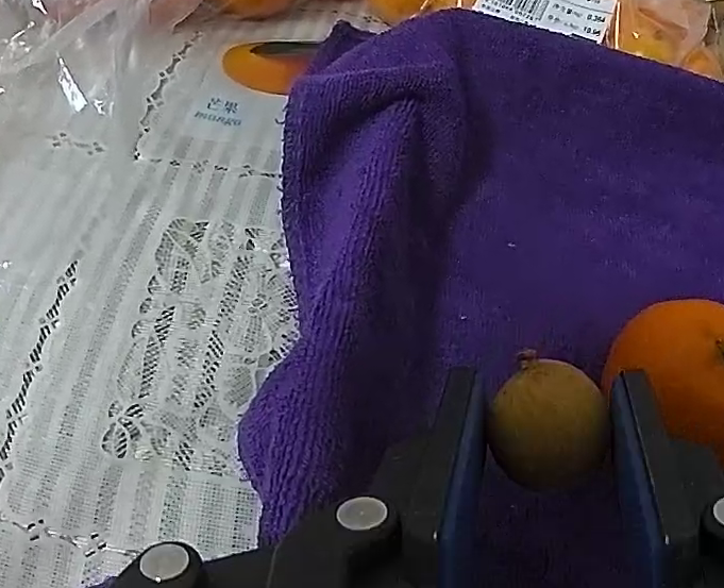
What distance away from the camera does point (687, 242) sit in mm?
195

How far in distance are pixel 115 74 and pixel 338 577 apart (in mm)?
192

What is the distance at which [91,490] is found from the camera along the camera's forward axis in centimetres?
13.4

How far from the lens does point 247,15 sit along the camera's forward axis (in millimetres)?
255

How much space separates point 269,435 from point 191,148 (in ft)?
0.398

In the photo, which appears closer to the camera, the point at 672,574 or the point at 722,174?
the point at 672,574

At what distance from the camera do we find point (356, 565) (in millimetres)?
77

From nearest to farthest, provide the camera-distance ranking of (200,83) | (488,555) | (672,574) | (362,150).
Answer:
(672,574)
(488,555)
(362,150)
(200,83)

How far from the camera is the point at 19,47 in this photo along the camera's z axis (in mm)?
194

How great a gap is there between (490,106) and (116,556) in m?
0.175

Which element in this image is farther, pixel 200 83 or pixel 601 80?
pixel 200 83

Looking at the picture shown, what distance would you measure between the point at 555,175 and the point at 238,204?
0.339 feet

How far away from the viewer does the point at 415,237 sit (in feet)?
0.539

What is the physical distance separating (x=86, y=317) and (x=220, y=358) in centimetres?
3.9

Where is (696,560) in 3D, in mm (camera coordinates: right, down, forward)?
(39, 34, 68)

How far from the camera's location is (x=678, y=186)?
0.210m

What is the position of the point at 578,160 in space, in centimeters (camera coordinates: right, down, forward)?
(7.3, -4.6, 21.1)

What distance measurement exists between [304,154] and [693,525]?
0.414 feet

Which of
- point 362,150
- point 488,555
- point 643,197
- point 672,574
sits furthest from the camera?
point 643,197

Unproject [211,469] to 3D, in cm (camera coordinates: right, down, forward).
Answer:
(-3.5, 3.9, 14.1)

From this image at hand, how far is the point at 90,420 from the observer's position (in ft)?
0.475

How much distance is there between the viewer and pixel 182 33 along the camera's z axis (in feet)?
0.801

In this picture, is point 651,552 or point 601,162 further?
point 601,162
